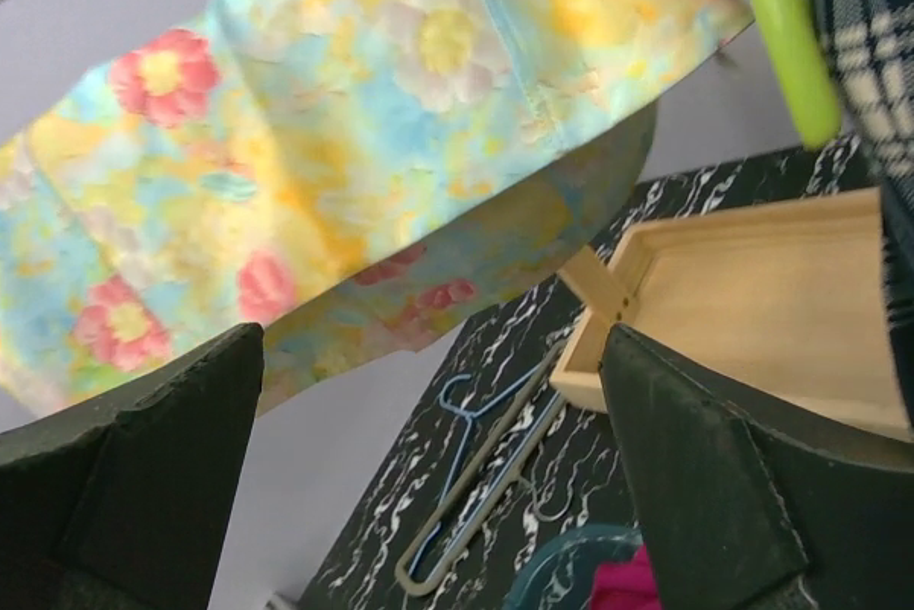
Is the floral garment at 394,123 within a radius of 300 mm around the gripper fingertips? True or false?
true
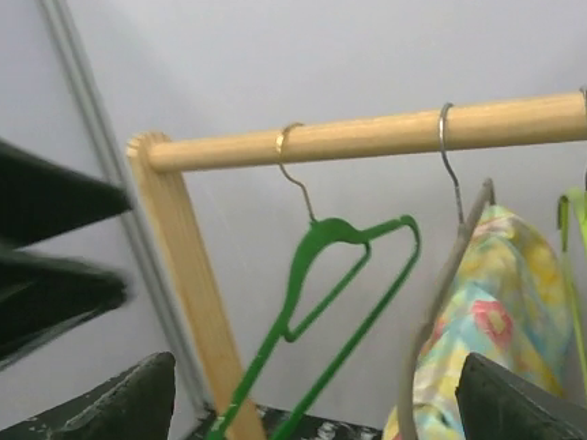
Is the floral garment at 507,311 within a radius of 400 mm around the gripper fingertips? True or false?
true
